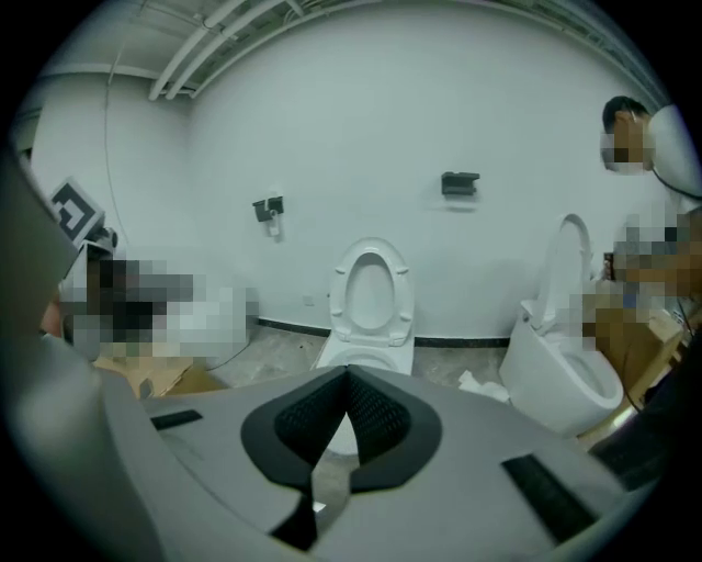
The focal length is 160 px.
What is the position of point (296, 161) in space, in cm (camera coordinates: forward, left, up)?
(84.4, 32.0, 71.2)

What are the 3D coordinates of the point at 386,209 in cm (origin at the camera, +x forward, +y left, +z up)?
(83.5, -19.7, 38.2)

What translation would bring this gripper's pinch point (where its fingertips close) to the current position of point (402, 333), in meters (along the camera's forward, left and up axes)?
(0.541, -0.221, -0.165)

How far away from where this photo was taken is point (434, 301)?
3.147 ft

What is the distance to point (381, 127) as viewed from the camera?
2.190ft

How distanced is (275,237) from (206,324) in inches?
30.08

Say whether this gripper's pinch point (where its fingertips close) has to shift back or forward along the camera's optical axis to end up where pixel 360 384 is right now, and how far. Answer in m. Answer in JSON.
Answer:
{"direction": "back", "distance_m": 0.024}

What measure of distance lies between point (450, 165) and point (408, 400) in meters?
0.991

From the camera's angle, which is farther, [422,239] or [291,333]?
[291,333]

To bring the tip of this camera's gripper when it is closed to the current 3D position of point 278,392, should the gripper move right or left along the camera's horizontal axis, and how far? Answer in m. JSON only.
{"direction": "left", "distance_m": 0.027}

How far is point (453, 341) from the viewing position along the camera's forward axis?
1.018 m

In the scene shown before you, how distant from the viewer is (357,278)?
0.705 meters

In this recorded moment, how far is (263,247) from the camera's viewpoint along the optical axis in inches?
44.95

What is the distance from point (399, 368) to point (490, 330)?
34.42 inches

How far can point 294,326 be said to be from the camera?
1357mm

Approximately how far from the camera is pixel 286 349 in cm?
119.7

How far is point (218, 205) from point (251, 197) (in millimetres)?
413

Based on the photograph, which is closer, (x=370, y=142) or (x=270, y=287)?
(x=370, y=142)

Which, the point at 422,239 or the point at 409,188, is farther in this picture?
the point at 422,239

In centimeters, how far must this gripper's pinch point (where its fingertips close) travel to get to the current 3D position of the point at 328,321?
117.6

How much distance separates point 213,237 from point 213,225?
11.6cm

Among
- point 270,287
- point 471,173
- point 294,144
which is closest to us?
point 471,173

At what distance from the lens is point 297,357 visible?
3.677 ft

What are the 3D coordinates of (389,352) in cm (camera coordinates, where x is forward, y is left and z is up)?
(63.4, -16.3, -29.7)

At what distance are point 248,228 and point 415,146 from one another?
1.224 meters

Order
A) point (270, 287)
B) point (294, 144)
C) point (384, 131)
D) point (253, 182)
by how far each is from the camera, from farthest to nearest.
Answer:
point (270, 287)
point (253, 182)
point (294, 144)
point (384, 131)

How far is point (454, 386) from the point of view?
76.4 cm
